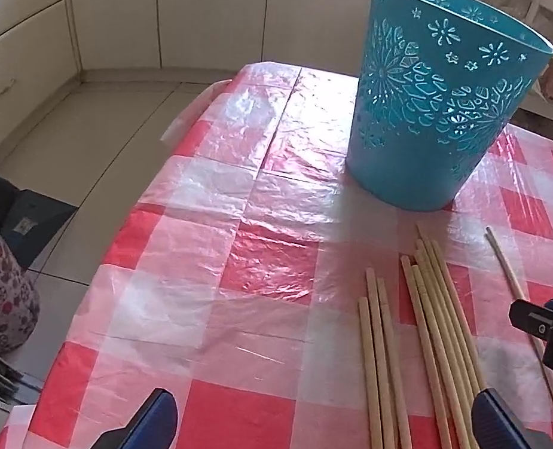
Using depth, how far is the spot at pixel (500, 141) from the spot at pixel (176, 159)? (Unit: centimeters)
34.9

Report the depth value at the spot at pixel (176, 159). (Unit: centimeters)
29.4

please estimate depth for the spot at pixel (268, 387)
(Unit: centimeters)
17.6

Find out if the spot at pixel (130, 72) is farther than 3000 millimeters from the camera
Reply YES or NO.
NO.

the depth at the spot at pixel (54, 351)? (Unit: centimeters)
60.5

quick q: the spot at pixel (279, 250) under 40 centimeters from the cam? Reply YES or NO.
YES.

